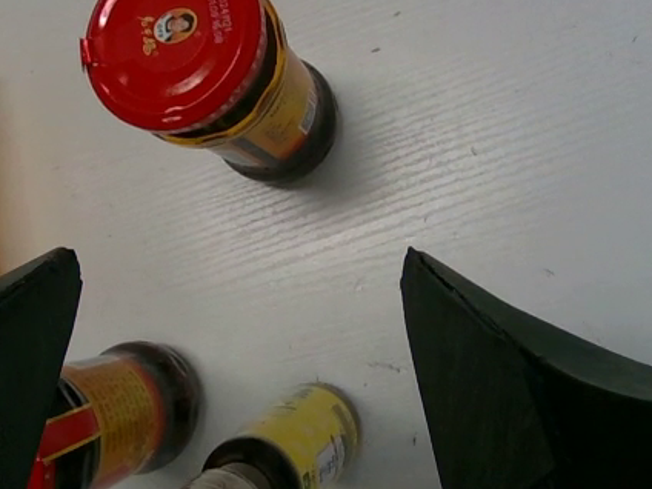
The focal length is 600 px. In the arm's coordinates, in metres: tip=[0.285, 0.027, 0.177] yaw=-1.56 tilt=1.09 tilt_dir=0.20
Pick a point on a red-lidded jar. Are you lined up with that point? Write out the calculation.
Red-lidded jar: at (188, 57)
Where the gripper would land if lowered straight down: (359, 282)
Error right in the picture ≈ -0.030 m
Error up in the picture ≈ 0.069 m
Picture right, in the arm's axes = (cos(yaw), sin(yaw)) = (cos(-1.56), sin(-1.56)) = (0.011, -1.000)
Picture up, in the arm's axes = (-sin(yaw), cos(yaw)) = (1.000, 0.011)
Move = error right * picture right + error up * picture up = -0.030 * (0.011, -1.000) + 0.069 * (1.000, 0.011) = (0.069, 0.031) m
Goal = tip + move = (0.285, 0.027) + (0.069, 0.031) = (0.354, 0.058) m
Distance to move = sqrt(0.069^2 + 0.031^2) = 0.076 m
Lined up (within 0.02 m)? 0.076 >= 0.02, so no
